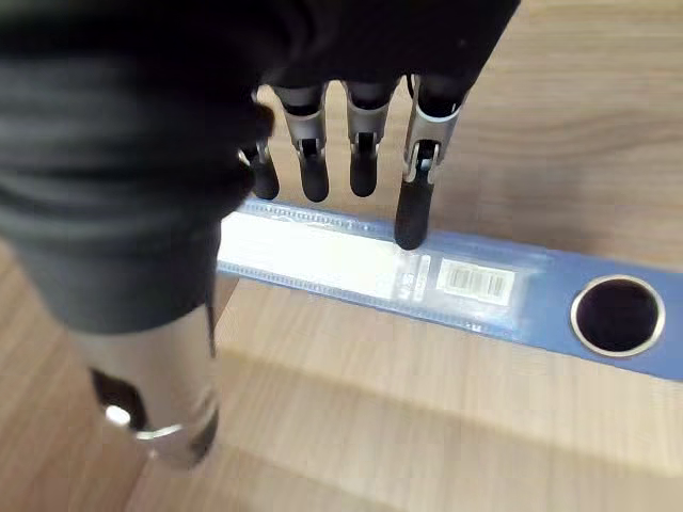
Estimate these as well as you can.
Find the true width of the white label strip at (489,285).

Roughly 1.5 cm.

